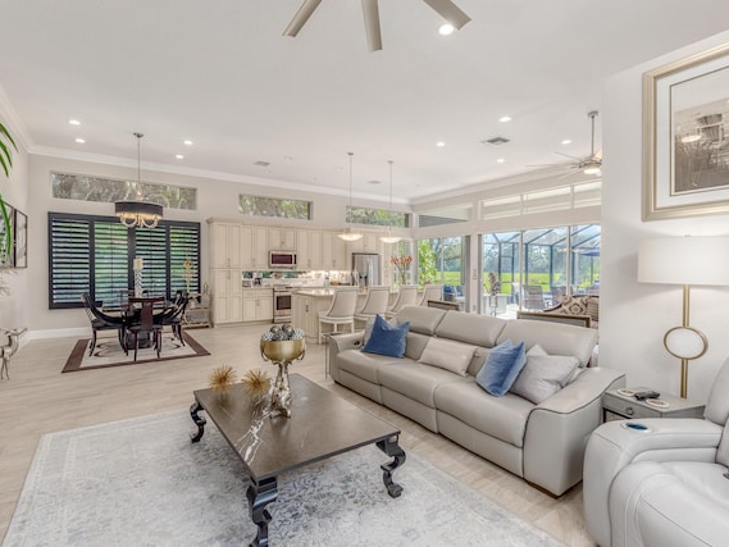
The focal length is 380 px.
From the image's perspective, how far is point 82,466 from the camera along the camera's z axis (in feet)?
8.34

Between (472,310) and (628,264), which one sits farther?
(472,310)

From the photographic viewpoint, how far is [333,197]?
10.3 m

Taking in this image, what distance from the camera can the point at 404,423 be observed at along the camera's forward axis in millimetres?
3332

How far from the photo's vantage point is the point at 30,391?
3.94 metres

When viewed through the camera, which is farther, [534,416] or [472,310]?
[472,310]

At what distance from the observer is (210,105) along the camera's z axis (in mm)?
4923

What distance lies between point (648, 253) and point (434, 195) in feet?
28.5

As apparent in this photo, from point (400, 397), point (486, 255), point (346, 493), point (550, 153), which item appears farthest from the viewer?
point (486, 255)

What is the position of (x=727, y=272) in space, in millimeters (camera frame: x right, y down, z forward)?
(2011, -6, 2175)

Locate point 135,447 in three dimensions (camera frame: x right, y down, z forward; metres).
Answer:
(-1.73, 1.31, 2.80)

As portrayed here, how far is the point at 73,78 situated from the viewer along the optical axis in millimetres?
4170

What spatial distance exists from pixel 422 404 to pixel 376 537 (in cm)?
129

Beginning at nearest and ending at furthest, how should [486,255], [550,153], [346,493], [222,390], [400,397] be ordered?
1. [346,493]
2. [222,390]
3. [400,397]
4. [550,153]
5. [486,255]

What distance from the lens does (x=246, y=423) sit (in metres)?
2.37

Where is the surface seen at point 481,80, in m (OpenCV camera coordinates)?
(1.31, -2.18, 4.34)

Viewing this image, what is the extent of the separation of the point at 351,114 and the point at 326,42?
5.58 feet

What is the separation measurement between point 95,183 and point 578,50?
8.06 metres

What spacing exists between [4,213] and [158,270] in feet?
25.8

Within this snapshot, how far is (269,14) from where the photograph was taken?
3181mm

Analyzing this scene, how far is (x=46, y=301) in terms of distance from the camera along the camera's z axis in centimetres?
672

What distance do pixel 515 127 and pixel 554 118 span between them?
1.76 feet
